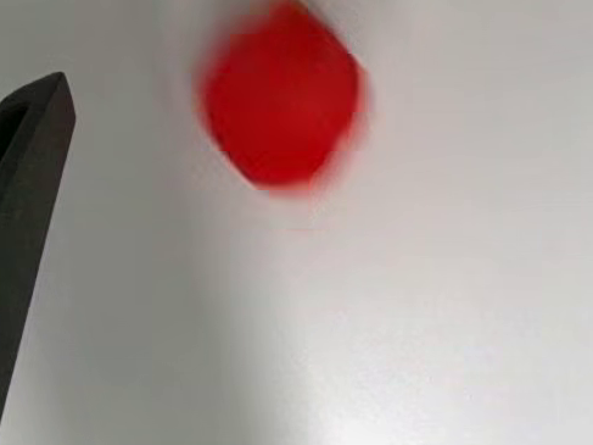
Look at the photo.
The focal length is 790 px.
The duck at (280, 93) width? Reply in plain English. The span of the duck at (280, 93) from edge to edge is 1.7 in.
